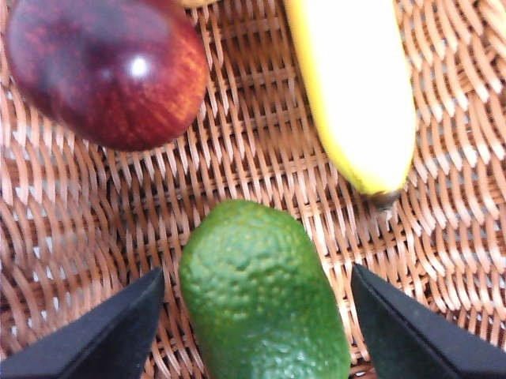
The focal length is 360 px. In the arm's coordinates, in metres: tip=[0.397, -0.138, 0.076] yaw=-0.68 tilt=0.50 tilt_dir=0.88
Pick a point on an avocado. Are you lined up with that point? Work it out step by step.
Avocado: pixel (260, 301)
Where the gripper would land: (261, 276)
Offset right in the picture ≈ -0.001 m
Offset up in the picture ≈ -0.006 m
Picture right, in the arm's axes = (cos(yaw), sin(yaw)) = (cos(-0.68), sin(-0.68)) = (0.778, -0.629)
Picture up, in the arm's axes = (-sin(yaw), cos(yaw)) = (0.629, 0.778)
Move = offset right · picture right + offset up · picture up = -0.001 · (0.778, -0.629) + (-0.006) · (0.629, 0.778) = (-0.005, -0.004) m
New position = tip + move = (0.397, -0.138) + (-0.005, -0.004) = (0.392, -0.142) m
Distance to move = √((-0.005)² + (-0.004)²) = 0.006 m
Lined up (within 0.02 m)? 0.006 < 0.02, so yes
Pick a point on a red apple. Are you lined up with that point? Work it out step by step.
Red apple: pixel (103, 71)
Where the gripper would land: (261, 276)
Offset right in the picture ≈ -0.048 m
Offset up in the picture ≈ 0.064 m
Picture right, in the arm's axes = (cos(yaw), sin(yaw)) = (cos(-0.68), sin(-0.68)) = (0.778, -0.629)
Picture up, in the arm's axes = (-sin(yaw), cos(yaw)) = (0.629, 0.778)
Move = offset right · picture right + offset up · picture up = -0.048 · (0.778, -0.629) + 0.064 · (0.629, 0.778) = (0.003, 0.080) m
New position = tip + move = (0.397, -0.138) + (0.003, 0.080) = (0.400, -0.058) m
Distance to move = √(0.003² + 0.080²) = 0.080 m
Lined up (within 0.02 m)? 0.080 ≥ 0.02, so no
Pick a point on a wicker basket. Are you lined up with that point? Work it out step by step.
Wicker basket: pixel (260, 150)
Where the gripper would land: (261, 276)
Offset right in the picture ≈ 0.000 m
Offset up in the picture ≈ 0.055 m
Picture right, in the arm's axes = (cos(yaw), sin(yaw)) = (cos(-0.68), sin(-0.68)) = (0.778, -0.629)
Picture up, in the arm's axes = (-sin(yaw), cos(yaw)) = (0.629, 0.778)
Move = offset right · picture right + offset up · picture up = 0.000 · (0.778, -0.629) + 0.055 · (0.629, 0.778) = (0.035, 0.043) m
New position = tip + move = (0.397, -0.138) + (0.035, 0.043) = (0.432, -0.095) m
Distance to move = √(0.035² + 0.043²) = 0.055 m
Lined up (within 0.02 m)? 0.055 ≥ 0.02, so no
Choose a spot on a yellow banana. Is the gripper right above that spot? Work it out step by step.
Yellow banana: pixel (355, 87)
Where the gripper would land: (261, 276)
Offset right in the picture ≈ 0.036 m
Offset up in the picture ≈ 0.069 m
Picture right, in the arm's axes = (cos(yaw), sin(yaw)) = (cos(-0.68), sin(-0.68)) = (0.778, -0.629)
Picture up, in the arm's axes = (-sin(yaw), cos(yaw)) = (0.629, 0.778)
Move = offset right · picture right + offset up · picture up = 0.036 · (0.778, -0.629) + 0.069 · (0.629, 0.778) = (0.071, 0.031) m
New position = tip + move = (0.397, -0.138) + (0.071, 0.031) = (0.468, -0.107) m
Distance to move = √(0.071² + 0.031²) = 0.077 m
Lined up (within 0.02 m)? 0.077 ≥ 0.02, so no
